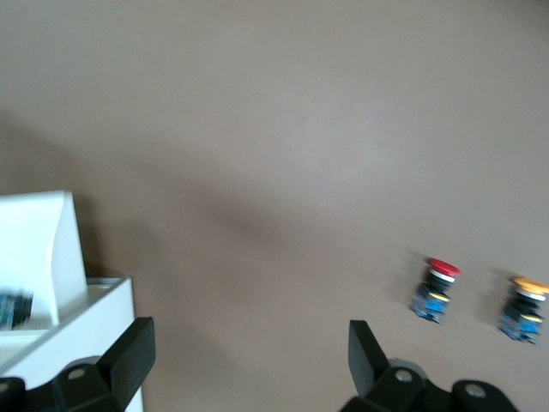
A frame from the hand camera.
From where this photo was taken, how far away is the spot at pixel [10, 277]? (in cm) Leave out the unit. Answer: 40.6
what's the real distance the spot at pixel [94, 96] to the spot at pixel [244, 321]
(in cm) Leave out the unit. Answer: 37.1
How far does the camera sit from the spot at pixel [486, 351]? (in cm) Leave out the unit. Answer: 47.5
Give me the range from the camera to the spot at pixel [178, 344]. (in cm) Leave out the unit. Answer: 48.7
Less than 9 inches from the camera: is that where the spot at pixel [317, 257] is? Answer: no
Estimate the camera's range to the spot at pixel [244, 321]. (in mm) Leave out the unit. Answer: 479
